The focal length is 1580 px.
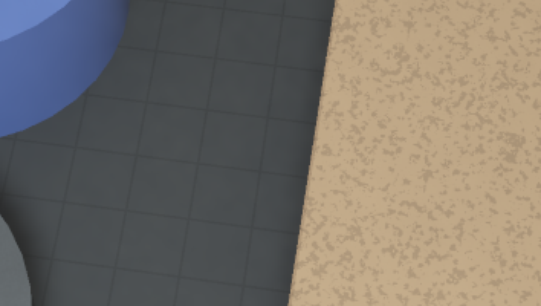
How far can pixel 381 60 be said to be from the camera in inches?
16.66

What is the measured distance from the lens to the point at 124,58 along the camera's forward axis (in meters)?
0.461

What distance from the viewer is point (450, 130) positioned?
41.4cm

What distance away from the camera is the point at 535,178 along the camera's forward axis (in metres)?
0.408
